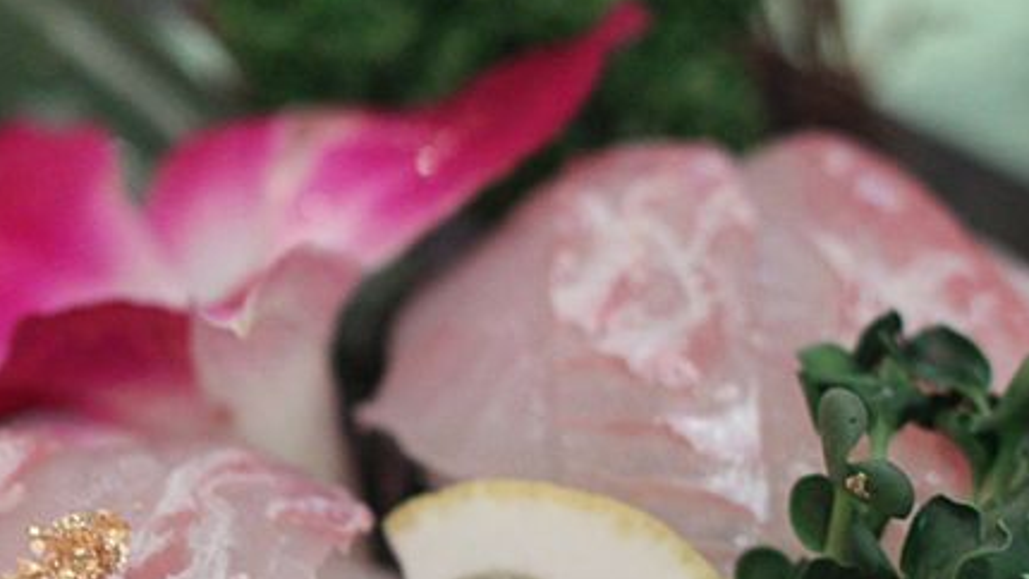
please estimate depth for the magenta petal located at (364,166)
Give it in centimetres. ~30.7 cm
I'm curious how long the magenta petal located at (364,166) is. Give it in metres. ~0.056 m
